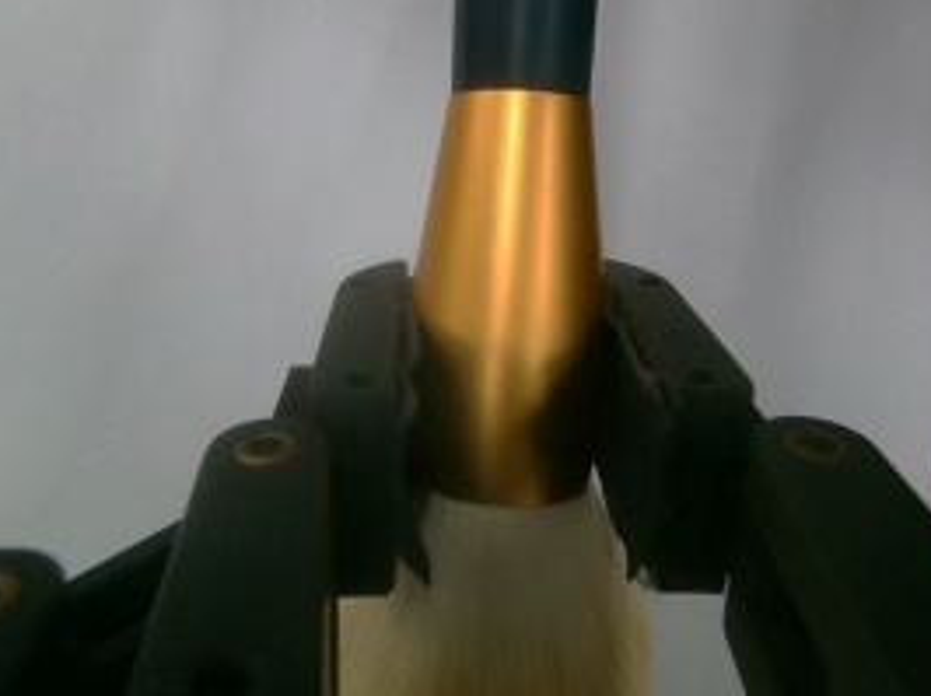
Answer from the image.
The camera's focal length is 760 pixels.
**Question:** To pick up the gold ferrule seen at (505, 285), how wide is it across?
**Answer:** 0.019 m

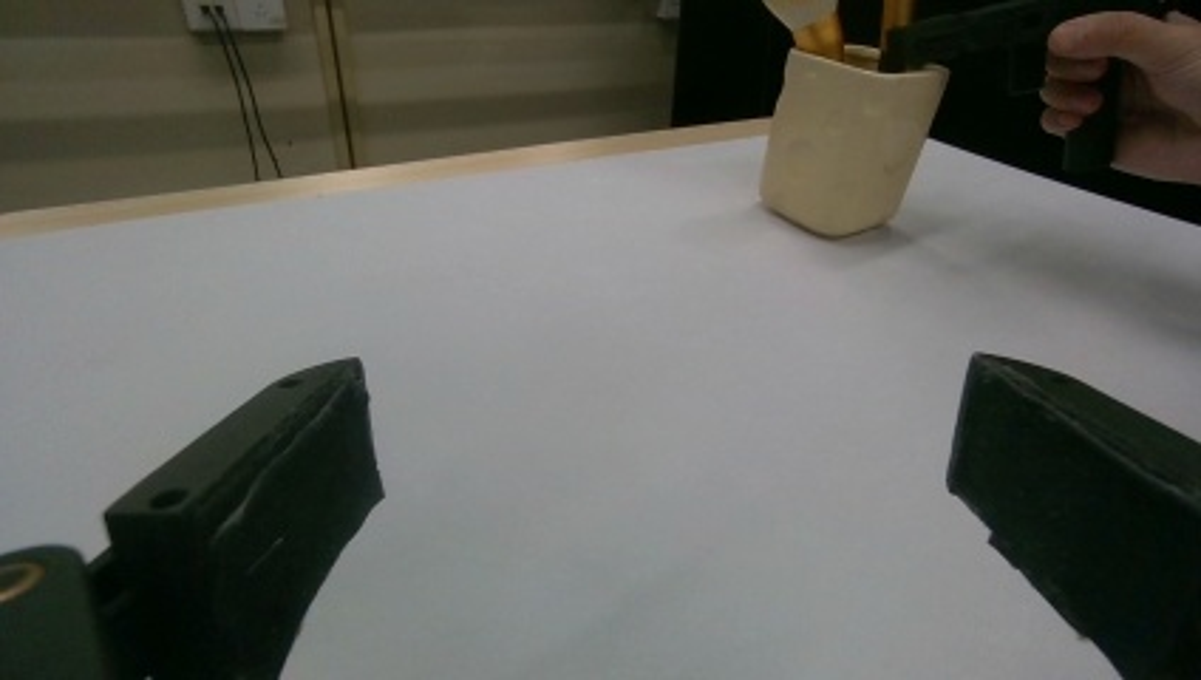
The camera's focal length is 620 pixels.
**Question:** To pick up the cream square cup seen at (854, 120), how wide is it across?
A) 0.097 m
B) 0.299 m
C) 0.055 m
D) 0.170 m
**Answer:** A

